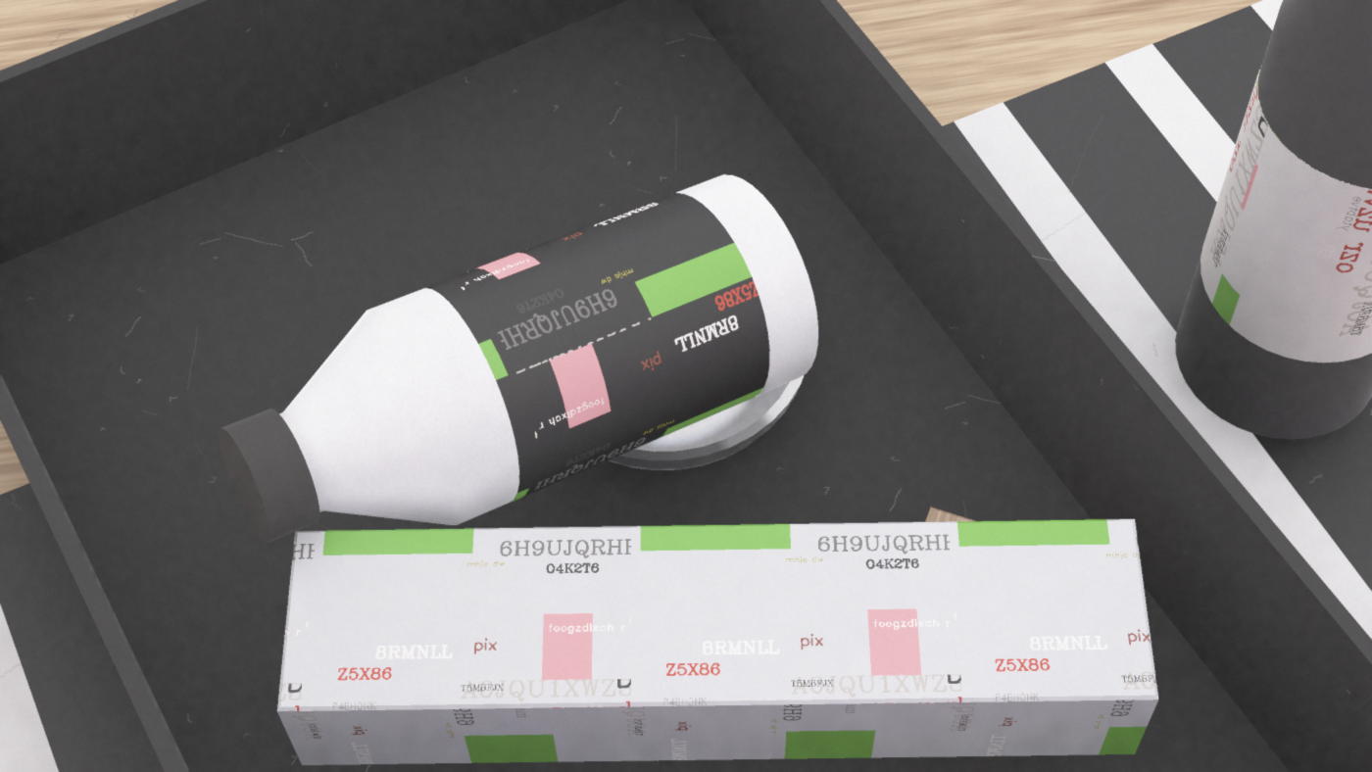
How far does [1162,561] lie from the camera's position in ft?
1.885

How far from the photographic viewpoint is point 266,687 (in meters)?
0.577

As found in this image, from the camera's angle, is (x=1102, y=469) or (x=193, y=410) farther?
(x=193, y=410)

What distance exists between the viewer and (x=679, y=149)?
2.231 feet

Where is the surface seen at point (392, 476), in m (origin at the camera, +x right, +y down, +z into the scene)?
(-0.070, 0.022, 0.511)

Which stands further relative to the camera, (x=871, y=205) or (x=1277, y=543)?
(x=871, y=205)

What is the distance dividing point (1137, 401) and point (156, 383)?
0.938 ft

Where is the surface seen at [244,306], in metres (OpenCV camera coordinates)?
(-0.134, -0.024, 0.647)

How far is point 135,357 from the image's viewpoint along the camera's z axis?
637mm

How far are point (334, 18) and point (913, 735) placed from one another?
291 mm

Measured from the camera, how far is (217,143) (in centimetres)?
66.6

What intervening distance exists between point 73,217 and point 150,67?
2.39 inches

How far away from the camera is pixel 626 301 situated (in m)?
0.527

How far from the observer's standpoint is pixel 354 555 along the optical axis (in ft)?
1.687

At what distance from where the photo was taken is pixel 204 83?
64.4 centimetres

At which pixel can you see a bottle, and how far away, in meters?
[537,366], 0.516 meters

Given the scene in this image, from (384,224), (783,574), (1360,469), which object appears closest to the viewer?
(783,574)

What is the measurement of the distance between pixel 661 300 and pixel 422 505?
0.078 m
